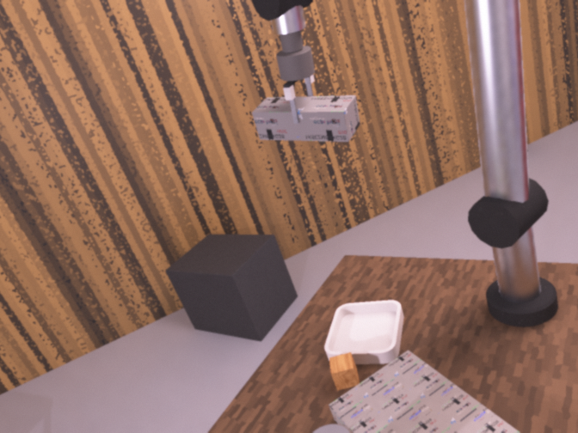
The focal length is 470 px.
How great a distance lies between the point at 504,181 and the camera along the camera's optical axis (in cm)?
68.5

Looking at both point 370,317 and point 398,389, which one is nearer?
point 398,389

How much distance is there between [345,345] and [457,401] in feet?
0.833

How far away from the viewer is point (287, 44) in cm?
91.0

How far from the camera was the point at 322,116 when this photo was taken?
37.19 inches

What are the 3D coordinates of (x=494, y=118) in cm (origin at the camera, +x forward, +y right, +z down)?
(64.5, 28.1, -13.4)

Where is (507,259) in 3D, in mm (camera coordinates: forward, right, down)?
(747, 346, 68)

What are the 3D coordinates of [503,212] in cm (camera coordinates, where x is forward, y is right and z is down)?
(69.1, 31.5, -0.6)

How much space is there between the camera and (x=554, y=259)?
234.1 cm

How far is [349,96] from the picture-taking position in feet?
3.173

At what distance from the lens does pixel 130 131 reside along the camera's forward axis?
105.15 inches

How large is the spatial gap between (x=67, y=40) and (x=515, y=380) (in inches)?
101.06

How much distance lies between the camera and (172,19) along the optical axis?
2.572m

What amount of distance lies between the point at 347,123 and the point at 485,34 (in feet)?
1.222

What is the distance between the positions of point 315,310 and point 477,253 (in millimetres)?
1869

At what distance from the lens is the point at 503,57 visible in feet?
1.977

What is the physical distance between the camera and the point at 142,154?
272.7cm

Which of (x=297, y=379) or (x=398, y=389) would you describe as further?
(x=297, y=379)

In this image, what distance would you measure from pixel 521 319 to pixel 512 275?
2.93 inches

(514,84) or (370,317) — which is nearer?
(514,84)

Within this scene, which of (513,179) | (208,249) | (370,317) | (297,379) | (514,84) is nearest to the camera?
(514,84)

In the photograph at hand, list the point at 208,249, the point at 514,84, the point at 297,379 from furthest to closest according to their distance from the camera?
the point at 208,249
the point at 297,379
the point at 514,84

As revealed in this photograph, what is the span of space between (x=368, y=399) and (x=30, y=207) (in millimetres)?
2489
